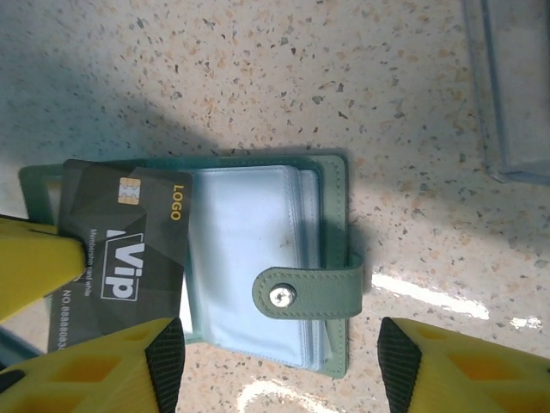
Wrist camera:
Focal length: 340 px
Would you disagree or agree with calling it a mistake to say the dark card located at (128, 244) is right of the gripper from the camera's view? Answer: agree
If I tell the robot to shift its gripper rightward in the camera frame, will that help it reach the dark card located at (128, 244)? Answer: no
